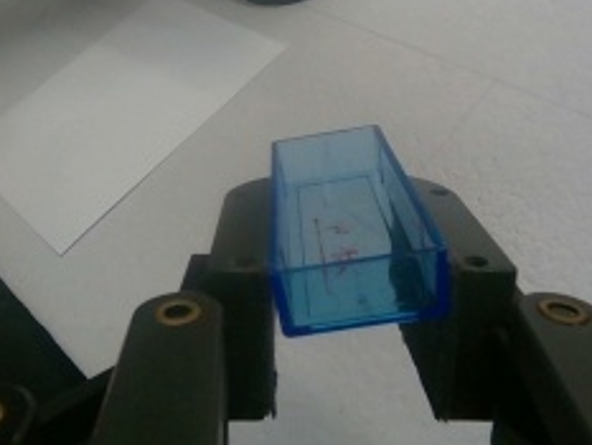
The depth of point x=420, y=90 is 0.24 m.
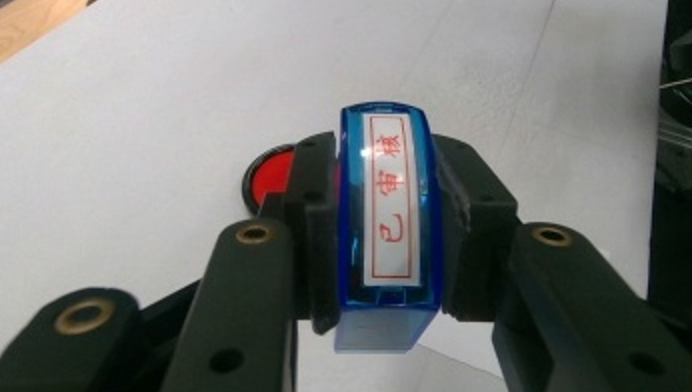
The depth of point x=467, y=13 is 0.42 m.
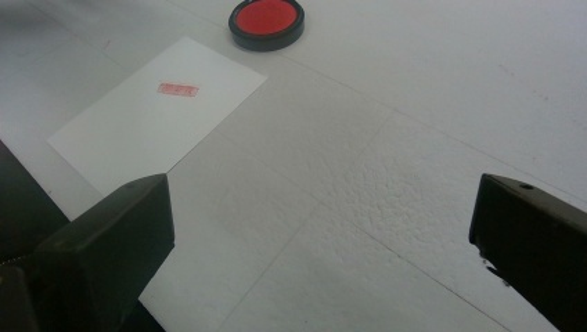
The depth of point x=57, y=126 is 0.24 m.
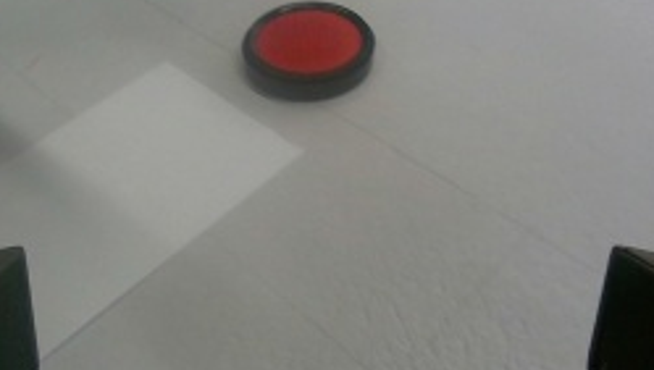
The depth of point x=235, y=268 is 0.23 m.
